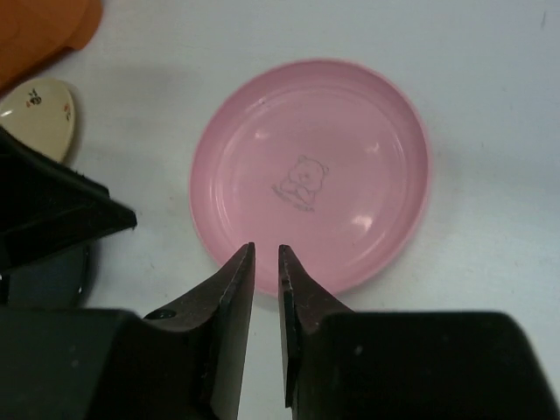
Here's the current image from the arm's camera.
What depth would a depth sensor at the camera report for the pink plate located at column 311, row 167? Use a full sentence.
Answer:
The distance between the camera and the pink plate located at column 311, row 167 comes out to 11.6 in.
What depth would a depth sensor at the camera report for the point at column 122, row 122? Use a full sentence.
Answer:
The distance between the camera and the point at column 122, row 122 comes out to 15.1 in.
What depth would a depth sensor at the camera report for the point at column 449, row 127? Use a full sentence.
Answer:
The distance between the camera and the point at column 449, row 127 comes out to 10.4 in.
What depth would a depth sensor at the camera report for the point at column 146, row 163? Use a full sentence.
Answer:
The distance between the camera and the point at column 146, row 163 comes out to 14.1 in.
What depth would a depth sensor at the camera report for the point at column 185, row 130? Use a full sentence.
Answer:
The distance between the camera and the point at column 185, row 130 comes out to 13.8 in.
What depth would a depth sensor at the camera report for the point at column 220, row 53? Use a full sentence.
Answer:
The distance between the camera and the point at column 220, row 53 comes out to 14.0 in.
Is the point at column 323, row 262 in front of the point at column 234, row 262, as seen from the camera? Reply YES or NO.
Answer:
NO
